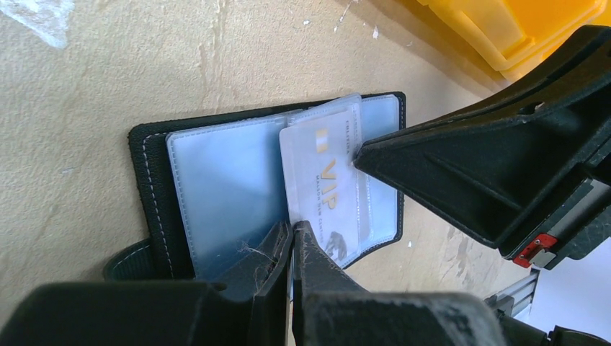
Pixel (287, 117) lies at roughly 13.9 centimeters from the camera.
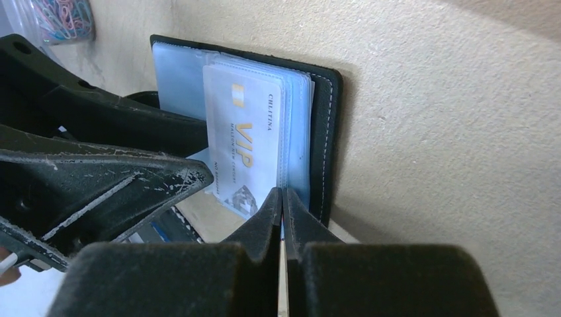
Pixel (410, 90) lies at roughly 10.0 centimeters from the camera.
